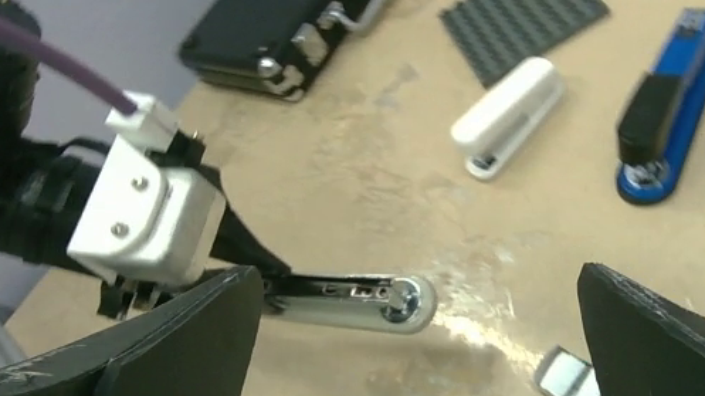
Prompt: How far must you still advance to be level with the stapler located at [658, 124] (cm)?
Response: About 17.7 cm.

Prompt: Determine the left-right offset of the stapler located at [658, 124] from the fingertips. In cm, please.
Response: Right 14.6 cm.

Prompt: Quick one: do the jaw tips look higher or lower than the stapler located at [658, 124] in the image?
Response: Lower.

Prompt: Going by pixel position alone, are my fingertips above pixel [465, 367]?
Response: Yes.

